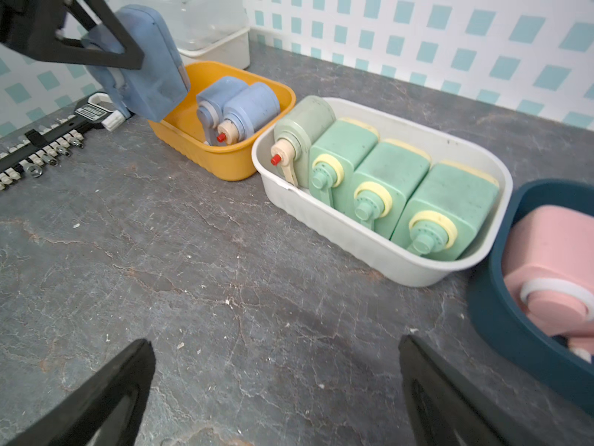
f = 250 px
Operator: Give the horizontal offset in the image from the fingertips to the white tub near (411, 270). Report lengths in inches.
Robot: 4.6 in to the right
Operator: What distance along the pointing axis separates the jaws from the white tub near (411, 270), in inches?
Robot: 4.3 in
